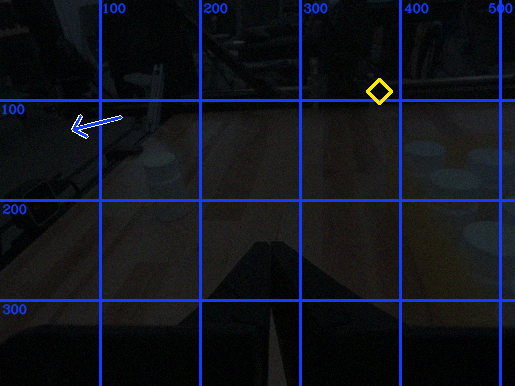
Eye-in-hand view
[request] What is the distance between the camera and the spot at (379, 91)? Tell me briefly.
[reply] Maybe 69.0 centimeters.
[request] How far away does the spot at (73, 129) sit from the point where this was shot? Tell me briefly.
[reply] The spot at (73, 129) sits about 326.3 centimeters away.
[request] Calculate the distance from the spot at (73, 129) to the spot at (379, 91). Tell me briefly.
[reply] roughly 329.8 centimeters
